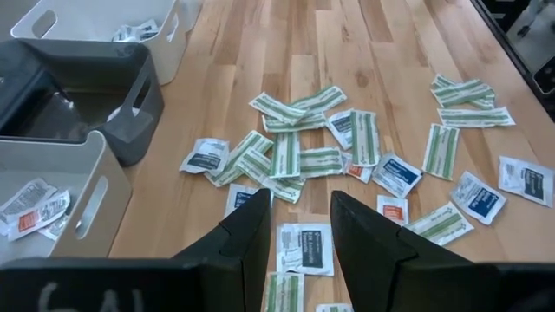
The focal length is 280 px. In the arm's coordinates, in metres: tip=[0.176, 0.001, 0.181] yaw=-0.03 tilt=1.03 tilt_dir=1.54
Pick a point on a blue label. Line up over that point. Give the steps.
Blue label: at (482, 204)
Spot straight below the gripper: (291, 307)
Error right in the picture ≈ 0.216 m
Error up in the picture ≈ 0.101 m
Picture right, in the arm's axes = (cos(yaw), sin(yaw)) = (cos(-0.03), sin(-0.03)) = (1.000, -0.030)
Picture up, in the arm's axes = (-sin(yaw), cos(yaw)) = (0.030, 1.000)
Move = error right · picture right + error up · picture up = 0.216 · (1.000, -0.030) + 0.101 · (0.030, 1.000) = (0.219, 0.095) m
New position = tip + move = (0.176, 0.001) + (0.219, 0.095) = (0.395, 0.096) m
Length of the move = √(0.219² + 0.095²) = 0.239 m
Lined up to begin with (within 0.02 m)? 0.239 ≥ 0.02, so no
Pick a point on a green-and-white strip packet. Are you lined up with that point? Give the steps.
Green-and-white strip packet: at (438, 165)
Spot straight below the gripper: (291, 307)
Error right in the picture ≈ 0.183 m
Error up in the picture ≈ 0.152 m
Picture right, in the arm's axes = (cos(yaw), sin(yaw)) = (cos(-0.03), sin(-0.03)) = (1.000, -0.030)
Picture up, in the arm's axes = (-sin(yaw), cos(yaw)) = (0.030, 1.000)
Move = error right · picture right + error up · picture up = 0.183 · (1.000, -0.030) + 0.152 · (0.030, 1.000) = (0.188, 0.147) m
New position = tip + move = (0.176, 0.001) + (0.188, 0.147) = (0.364, 0.148) m
Length of the move = √(0.188² + 0.147²) = 0.239 m
Lined up (within 0.02 m)? 0.239 ≥ 0.02, so no
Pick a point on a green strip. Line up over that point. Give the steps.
Green strip: at (453, 219)
Spot straight below the gripper: (291, 307)
Error right in the picture ≈ 0.178 m
Error up in the picture ≈ 0.083 m
Picture right, in the arm's axes = (cos(yaw), sin(yaw)) = (cos(-0.03), sin(-0.03)) = (1.000, -0.030)
Picture up, in the arm's axes = (-sin(yaw), cos(yaw)) = (0.030, 1.000)
Move = error right · picture right + error up · picture up = 0.178 · (1.000, -0.030) + 0.083 · (0.030, 1.000) = (0.180, 0.078) m
New position = tip + move = (0.176, 0.001) + (0.180, 0.078) = (0.356, 0.079) m
Length of the move = √(0.180² + 0.078²) = 0.196 m
Lined up to begin with (within 0.02 m)? 0.196 ≥ 0.02, so no
